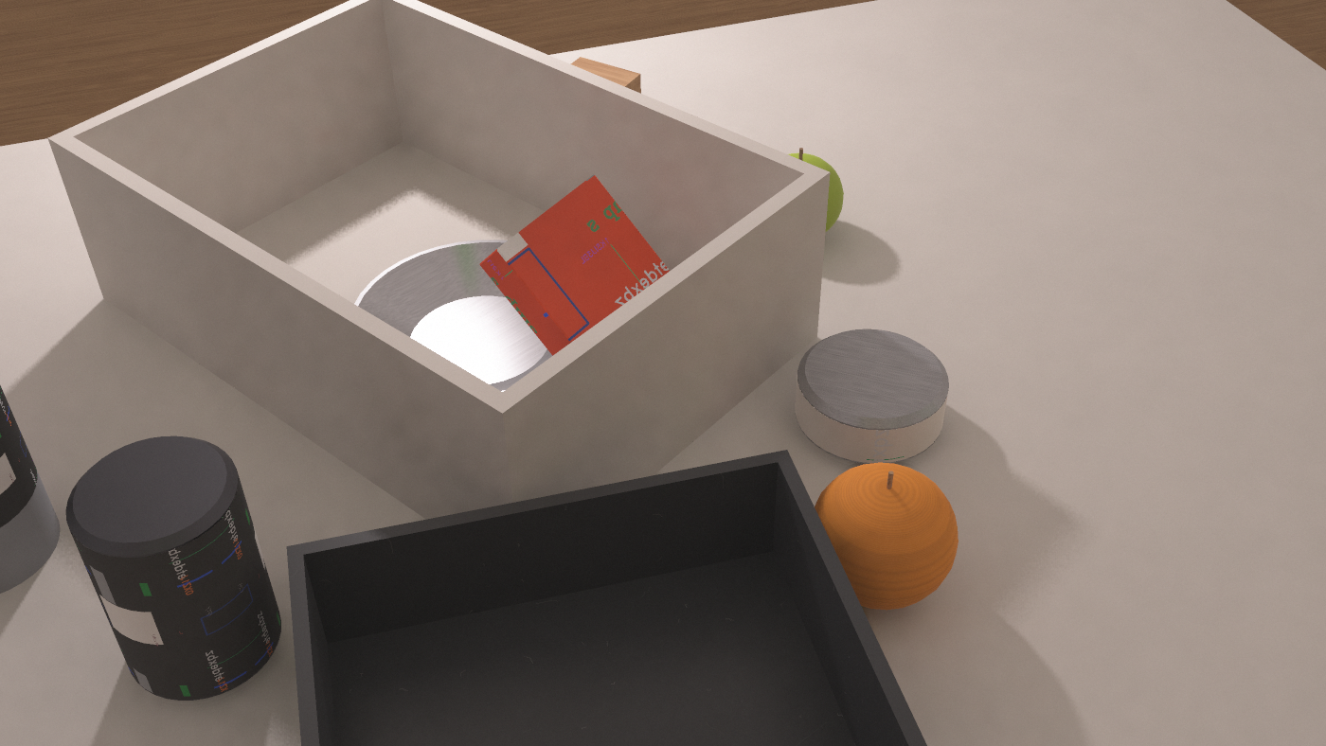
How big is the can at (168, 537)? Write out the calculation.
Real size ≈ 12.6 cm
Edge pixels: (129, 444), (233, 688)
Size in the image = sqrt((233 - 129)^2 + (688 - 444)^2) = 265 px
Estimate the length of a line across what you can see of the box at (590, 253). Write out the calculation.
Real size ≈ 8.7 cm
Edge pixels: (517, 310), (631, 222)
Size in the image = sqrt((631 - 517)^2 + (310 - 222)^2) = 144 px
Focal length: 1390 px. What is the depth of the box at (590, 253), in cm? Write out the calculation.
Distance = focal length * real size / size in the image = 1390 * 8.7 / 144 = 84.0 cm
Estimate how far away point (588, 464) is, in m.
0.713
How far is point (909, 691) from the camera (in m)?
0.661
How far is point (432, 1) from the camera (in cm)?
284.3
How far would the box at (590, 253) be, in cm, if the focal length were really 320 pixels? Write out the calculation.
Distance = focal length * real size / size in the image = 320 * 8.7 / 144 = 19.3 cm
